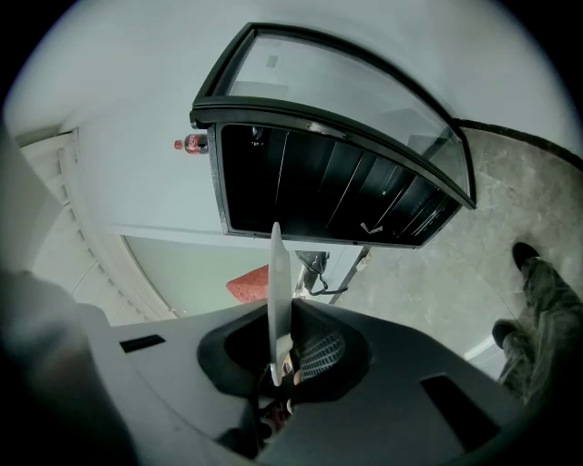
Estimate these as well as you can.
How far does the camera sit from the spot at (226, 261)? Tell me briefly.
About 122.2 cm from the camera.
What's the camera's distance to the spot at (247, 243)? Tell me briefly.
98.7 cm, roughly.
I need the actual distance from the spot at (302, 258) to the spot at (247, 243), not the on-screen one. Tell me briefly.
Best guess: 48.1 cm.
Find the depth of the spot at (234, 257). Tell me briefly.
About 119.6 cm from the camera.
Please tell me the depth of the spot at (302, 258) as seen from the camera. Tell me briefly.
The depth is 116.2 cm.
